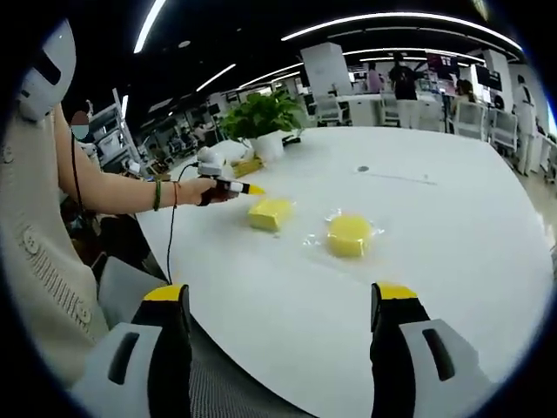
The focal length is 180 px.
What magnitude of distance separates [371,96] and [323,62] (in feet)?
9.36

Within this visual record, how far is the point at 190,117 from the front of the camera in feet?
15.55

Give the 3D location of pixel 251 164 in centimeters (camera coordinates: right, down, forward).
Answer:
(-12.5, -18.0, 77.2)

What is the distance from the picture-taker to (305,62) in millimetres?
4344

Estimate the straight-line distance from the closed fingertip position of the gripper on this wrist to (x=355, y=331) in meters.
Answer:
0.17

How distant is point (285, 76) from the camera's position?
4627 mm

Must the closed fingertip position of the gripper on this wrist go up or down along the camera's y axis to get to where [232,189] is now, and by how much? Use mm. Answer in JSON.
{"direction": "up", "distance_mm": 98}

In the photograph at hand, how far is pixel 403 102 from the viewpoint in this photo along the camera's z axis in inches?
75.17

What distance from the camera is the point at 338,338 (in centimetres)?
19.7

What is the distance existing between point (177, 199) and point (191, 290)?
0.713 ft

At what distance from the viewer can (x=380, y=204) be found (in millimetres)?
396

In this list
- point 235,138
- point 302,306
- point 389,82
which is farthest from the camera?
point 389,82

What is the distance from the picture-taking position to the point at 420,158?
1.676ft

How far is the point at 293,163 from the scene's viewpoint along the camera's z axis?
29.43 inches

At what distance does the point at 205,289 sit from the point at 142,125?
242.85 inches

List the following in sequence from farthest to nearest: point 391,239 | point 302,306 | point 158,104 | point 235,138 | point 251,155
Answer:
point 158,104, point 235,138, point 251,155, point 391,239, point 302,306

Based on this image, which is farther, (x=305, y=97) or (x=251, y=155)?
(x=305, y=97)

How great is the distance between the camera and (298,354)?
0.19m

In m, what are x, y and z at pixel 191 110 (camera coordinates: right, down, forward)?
(-2.721, -2.955, 4.649)

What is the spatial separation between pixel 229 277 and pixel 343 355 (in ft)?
0.86

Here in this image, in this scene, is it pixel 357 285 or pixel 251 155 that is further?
pixel 251 155

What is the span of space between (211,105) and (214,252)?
5.76 meters

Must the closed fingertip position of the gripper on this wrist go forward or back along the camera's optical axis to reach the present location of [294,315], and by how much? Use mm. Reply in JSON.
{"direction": "forward", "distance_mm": 120}

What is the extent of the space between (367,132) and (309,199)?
66.4 cm

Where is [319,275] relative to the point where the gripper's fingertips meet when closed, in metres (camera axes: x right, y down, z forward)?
(0.058, 0.065, 0.170)

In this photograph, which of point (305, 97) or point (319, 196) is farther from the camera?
point (305, 97)

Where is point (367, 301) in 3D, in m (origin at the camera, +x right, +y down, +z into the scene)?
(0.133, 0.145, 0.228)
